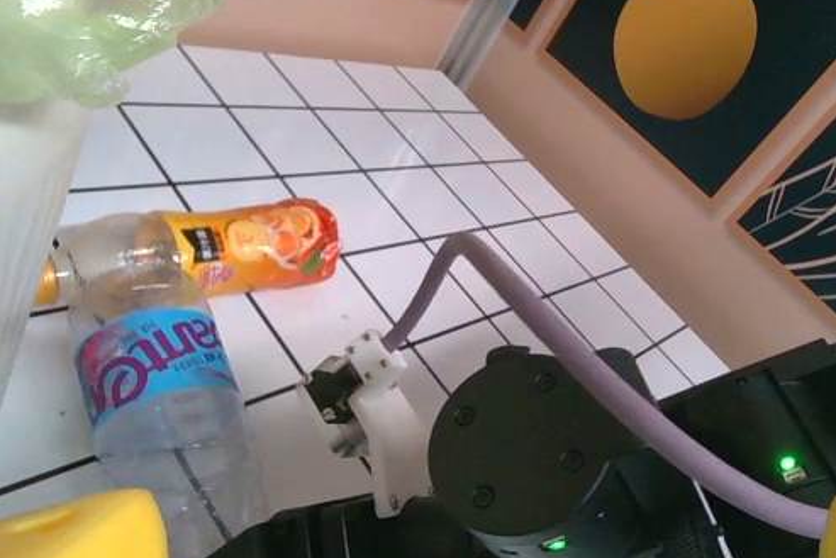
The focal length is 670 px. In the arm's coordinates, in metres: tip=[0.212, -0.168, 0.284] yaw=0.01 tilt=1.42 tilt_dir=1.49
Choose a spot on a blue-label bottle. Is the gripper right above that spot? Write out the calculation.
Blue-label bottle: pixel (155, 396)
Going straight down, the gripper lands: below the picture
Error right in the picture ≈ -0.064 m
Error up in the picture ≈ 0.164 m
Picture right, in the arm's axes = (cos(yaw), sin(yaw)) = (cos(0.01), sin(0.01)) = (1.000, 0.010)
Picture up, in the arm's axes = (-sin(yaw), cos(yaw)) = (-0.010, 1.000)
Move = error right · picture right + error up · picture up = -0.064 · (1.000, 0.010) + 0.164 · (-0.010, 1.000) = (-0.066, 0.163) m
Target = tip + move = (0.212, -0.168) + (-0.066, 0.163) = (0.146, -0.005) m
Length of the move = √((-0.066)² + 0.163²) = 0.176 m
Lined up (within 0.02 m)? 0.176 ≥ 0.02, so no
